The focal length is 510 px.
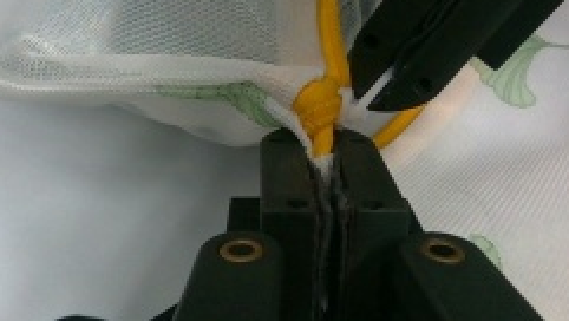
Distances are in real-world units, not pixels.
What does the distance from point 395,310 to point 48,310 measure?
4.90 inches

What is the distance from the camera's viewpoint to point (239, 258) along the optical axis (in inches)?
2.80

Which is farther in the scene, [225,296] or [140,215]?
[140,215]

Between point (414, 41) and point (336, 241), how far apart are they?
0.047 meters

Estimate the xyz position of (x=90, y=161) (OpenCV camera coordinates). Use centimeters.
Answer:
(-6.8, 0.0, 17.8)

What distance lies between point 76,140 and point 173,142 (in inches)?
1.37

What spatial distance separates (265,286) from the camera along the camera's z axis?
6.6 centimetres

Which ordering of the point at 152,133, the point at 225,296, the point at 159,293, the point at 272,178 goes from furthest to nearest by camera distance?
the point at 152,133
the point at 159,293
the point at 272,178
the point at 225,296

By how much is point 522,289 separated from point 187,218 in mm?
112

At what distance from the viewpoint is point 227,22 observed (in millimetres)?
91

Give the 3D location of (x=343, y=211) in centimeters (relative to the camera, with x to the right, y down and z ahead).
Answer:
(0.9, 0.8, 8.2)

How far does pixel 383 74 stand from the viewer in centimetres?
9.8

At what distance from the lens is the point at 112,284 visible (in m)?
0.163

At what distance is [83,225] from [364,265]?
4.74 inches

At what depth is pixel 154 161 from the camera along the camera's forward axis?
0.180 metres

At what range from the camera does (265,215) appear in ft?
0.262

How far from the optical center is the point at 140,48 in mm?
95

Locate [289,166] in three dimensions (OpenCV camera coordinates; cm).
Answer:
(0.1, 0.1, 9.3)

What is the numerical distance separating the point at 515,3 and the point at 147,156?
128 millimetres

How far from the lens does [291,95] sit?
9.3cm

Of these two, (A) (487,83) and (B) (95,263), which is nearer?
(B) (95,263)

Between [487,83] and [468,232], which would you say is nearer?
[468,232]

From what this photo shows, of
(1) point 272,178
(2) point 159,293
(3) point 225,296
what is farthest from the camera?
(2) point 159,293
